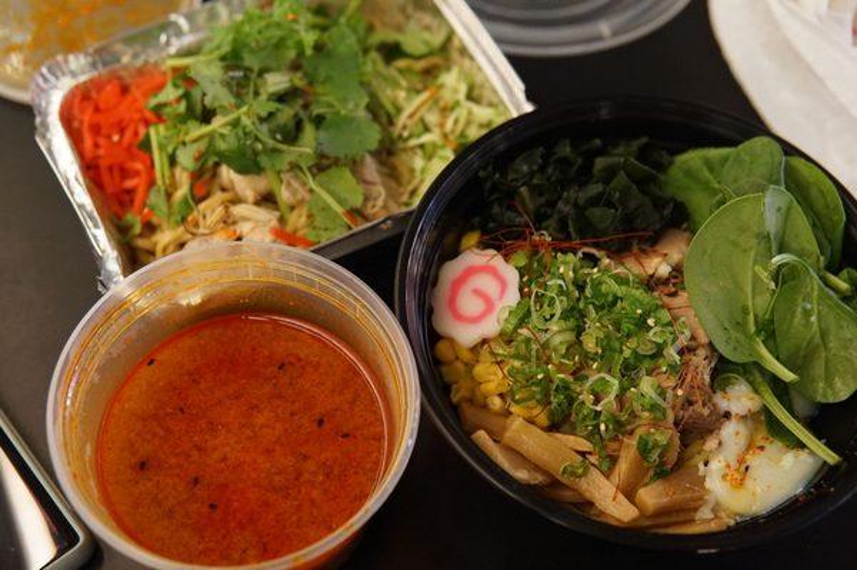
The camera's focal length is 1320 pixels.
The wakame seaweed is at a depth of 51.9 cm.
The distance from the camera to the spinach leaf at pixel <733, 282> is 48.4 cm.
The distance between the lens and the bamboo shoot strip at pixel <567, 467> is 47.0 cm.
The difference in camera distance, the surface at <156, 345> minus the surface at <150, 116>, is -9.8 cm.
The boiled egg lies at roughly 47.7 cm from the camera.
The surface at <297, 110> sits 55.9 cm from the camera.
